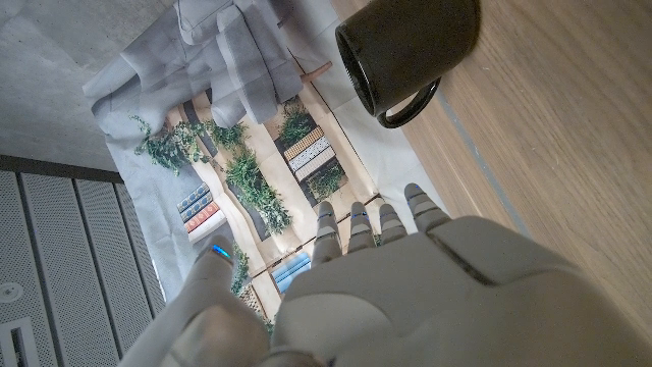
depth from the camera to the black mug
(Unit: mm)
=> 200mm
